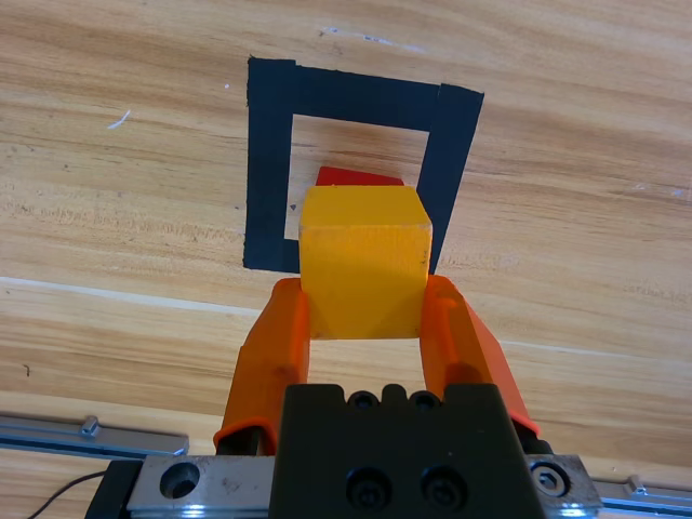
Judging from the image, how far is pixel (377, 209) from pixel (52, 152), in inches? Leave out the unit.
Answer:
6.6
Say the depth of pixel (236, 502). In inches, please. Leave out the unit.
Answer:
2.8
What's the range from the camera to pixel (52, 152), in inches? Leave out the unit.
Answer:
7.9
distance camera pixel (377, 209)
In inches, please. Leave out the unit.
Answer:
5.3
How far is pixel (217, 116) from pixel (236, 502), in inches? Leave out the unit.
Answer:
6.5
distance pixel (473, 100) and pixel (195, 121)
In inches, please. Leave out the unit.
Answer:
4.9
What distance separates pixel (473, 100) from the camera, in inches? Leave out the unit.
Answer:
7.3
